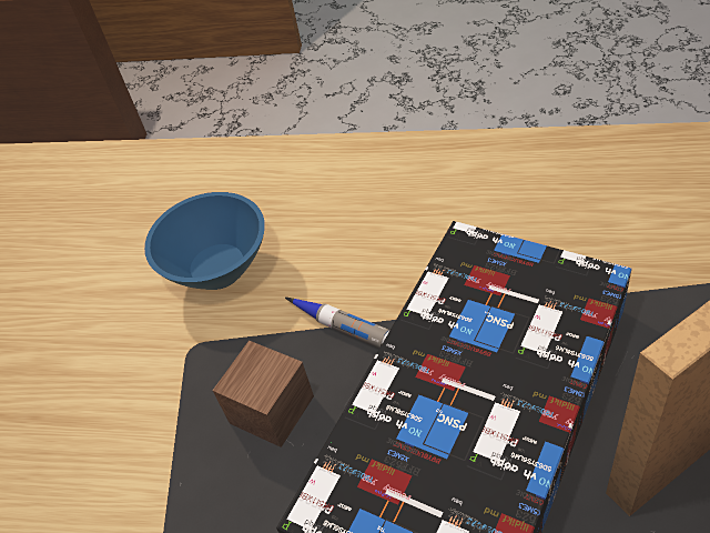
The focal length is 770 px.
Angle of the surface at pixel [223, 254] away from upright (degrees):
90 degrees
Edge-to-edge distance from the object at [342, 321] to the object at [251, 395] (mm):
50 millimetres
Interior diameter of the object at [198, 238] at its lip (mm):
83 millimetres
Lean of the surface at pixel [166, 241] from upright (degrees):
30 degrees
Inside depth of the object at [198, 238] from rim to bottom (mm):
34 millimetres
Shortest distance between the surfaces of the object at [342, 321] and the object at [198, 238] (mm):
36 millimetres
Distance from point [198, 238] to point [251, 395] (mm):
179 millimetres
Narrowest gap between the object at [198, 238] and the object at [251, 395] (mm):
64 millimetres
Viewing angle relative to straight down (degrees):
42 degrees
